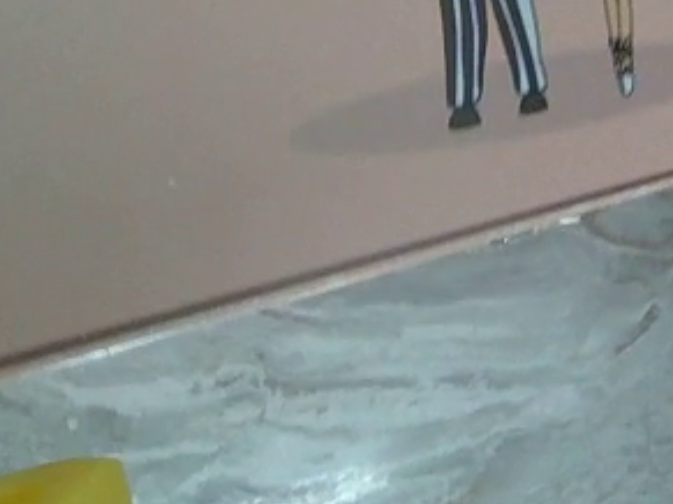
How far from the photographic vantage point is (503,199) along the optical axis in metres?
0.146

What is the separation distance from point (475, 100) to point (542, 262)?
134mm

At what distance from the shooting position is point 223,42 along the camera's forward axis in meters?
0.120

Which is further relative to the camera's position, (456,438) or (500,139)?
(456,438)

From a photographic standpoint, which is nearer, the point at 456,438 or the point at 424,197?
the point at 424,197

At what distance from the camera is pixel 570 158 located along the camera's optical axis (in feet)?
0.503

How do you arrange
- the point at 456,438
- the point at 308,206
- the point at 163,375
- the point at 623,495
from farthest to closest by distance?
the point at 623,495
the point at 456,438
the point at 163,375
the point at 308,206

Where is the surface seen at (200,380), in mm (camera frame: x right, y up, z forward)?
(-31, -29, 216)

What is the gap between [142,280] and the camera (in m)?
0.117

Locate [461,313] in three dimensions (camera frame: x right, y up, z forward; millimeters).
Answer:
(35, -17, 253)

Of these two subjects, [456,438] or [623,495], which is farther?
[623,495]

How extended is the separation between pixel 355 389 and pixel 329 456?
0.058 ft

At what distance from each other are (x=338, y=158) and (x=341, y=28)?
1.9cm

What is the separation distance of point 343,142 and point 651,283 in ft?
0.632

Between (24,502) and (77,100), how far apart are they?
0.159 feet

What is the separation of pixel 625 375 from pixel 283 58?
204mm

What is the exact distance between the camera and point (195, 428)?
217mm

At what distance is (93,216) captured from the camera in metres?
0.114

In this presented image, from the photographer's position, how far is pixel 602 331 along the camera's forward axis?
0.282 m

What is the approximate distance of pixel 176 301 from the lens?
0.120 metres

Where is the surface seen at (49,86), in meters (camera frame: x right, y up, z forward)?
(-0.034, 0.020, 0.110)

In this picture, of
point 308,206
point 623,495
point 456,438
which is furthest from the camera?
point 623,495

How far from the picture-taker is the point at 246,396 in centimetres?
22.2
